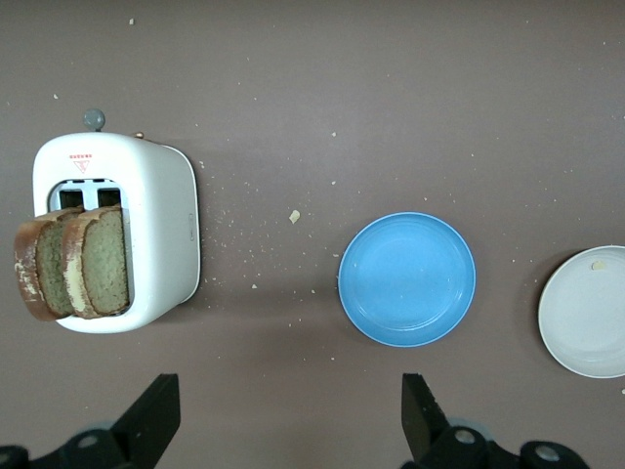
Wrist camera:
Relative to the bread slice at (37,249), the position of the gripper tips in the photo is lower.
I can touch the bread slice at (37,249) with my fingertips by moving 9.5 in to the left, 1.4 in up and 7.1 in forward.
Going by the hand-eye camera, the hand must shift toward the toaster up.
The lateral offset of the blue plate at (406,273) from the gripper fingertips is 5.7 in to the right.
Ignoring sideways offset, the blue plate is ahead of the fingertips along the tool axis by 15.7 in.
